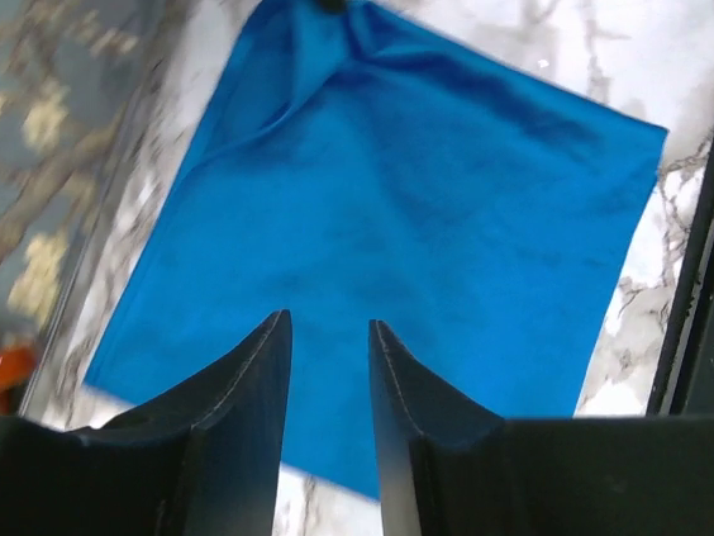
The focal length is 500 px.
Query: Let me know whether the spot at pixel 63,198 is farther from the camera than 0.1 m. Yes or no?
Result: Yes.
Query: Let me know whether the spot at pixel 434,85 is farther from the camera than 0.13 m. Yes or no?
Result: Yes.
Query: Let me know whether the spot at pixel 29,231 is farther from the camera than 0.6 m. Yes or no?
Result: No.
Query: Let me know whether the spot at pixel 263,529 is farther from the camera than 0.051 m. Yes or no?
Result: Yes.
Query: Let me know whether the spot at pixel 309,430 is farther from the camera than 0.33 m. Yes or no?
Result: No.
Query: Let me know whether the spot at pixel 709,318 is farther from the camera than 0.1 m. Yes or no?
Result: Yes.
